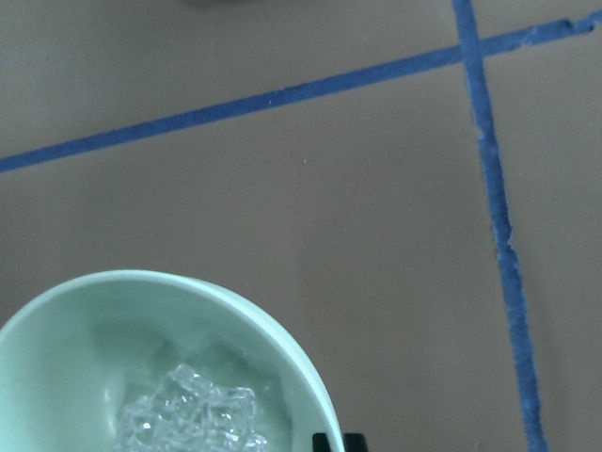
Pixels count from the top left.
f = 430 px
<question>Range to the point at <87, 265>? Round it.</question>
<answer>Approx. 11 inches</answer>
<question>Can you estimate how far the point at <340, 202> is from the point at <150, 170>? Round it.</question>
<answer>Approx. 5 inches</answer>
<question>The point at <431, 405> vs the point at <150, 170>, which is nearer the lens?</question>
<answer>The point at <431, 405></answer>
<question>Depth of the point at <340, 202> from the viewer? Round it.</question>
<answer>Approx. 10 inches</answer>
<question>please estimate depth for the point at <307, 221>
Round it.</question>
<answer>Approx. 10 inches</answer>
